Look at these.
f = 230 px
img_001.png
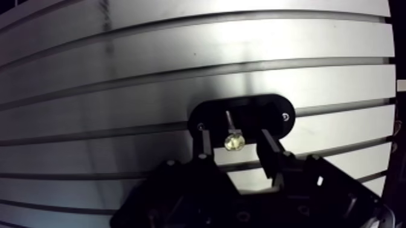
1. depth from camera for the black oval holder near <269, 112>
around 205mm
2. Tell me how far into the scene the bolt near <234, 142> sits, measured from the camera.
around 177mm
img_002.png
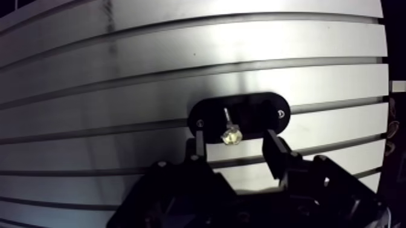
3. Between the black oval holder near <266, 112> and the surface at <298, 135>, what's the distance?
around 52mm
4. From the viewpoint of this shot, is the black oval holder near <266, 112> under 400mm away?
yep
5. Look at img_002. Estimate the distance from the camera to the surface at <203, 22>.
around 222mm
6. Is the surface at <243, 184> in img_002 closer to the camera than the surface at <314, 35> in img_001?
nope
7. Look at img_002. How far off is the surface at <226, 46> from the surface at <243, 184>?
around 151mm
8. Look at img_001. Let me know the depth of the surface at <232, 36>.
around 207mm
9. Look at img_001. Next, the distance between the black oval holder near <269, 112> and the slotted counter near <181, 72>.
around 92mm
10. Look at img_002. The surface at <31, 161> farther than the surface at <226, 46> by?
around 37mm
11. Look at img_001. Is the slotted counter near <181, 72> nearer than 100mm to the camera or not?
nope
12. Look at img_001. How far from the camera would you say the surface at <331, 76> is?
around 210mm
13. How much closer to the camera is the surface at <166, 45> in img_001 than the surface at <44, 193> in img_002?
55mm
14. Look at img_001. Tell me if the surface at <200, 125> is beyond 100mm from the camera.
yep
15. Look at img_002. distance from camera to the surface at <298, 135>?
around 236mm
